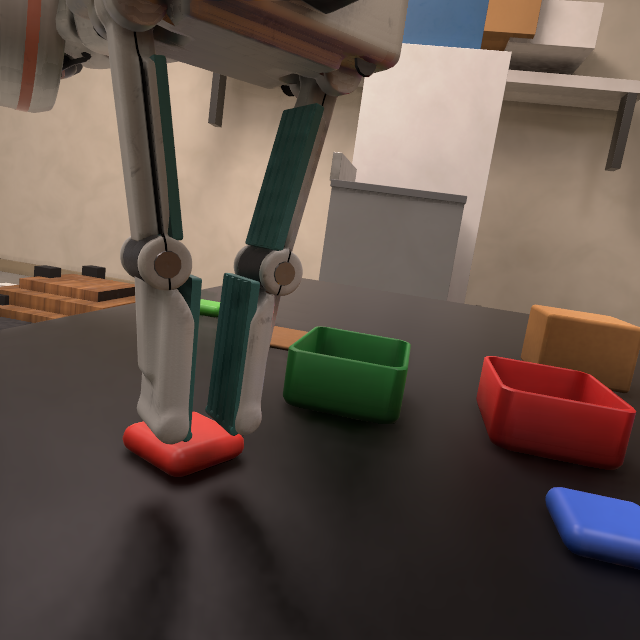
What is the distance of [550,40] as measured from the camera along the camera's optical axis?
3.49 m

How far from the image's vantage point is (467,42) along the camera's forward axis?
2.74 m

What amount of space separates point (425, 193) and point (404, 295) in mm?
1199

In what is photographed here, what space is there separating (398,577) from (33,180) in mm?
5811

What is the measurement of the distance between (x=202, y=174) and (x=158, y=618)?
4.89 m

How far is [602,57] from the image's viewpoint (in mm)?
3977

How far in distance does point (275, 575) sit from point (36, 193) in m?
5.77

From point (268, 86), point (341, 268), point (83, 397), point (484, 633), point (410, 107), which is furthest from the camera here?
point (410, 107)

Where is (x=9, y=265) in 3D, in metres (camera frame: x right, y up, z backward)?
(-3.084, 0.541, -5.176)

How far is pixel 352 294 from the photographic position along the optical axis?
928mm

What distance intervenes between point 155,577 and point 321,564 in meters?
0.05

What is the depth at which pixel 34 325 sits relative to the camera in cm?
40.7

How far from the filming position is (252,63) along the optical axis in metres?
0.18

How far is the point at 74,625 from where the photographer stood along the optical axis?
0.13 meters

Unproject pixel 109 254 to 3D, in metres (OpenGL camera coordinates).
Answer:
(-2.021, 0.629, -5.004)

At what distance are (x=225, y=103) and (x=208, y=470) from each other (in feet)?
15.93

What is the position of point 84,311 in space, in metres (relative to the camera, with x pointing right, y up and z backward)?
(-1.508, 0.054, -3.337)

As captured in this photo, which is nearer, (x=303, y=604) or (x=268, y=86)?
(x=303, y=604)

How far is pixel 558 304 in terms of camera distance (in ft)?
14.06

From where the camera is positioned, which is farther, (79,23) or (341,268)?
(341,268)

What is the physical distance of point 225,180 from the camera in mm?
4681

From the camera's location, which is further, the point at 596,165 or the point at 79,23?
the point at 596,165

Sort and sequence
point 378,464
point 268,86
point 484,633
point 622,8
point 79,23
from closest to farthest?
1. point 484,633
2. point 268,86
3. point 378,464
4. point 79,23
5. point 622,8
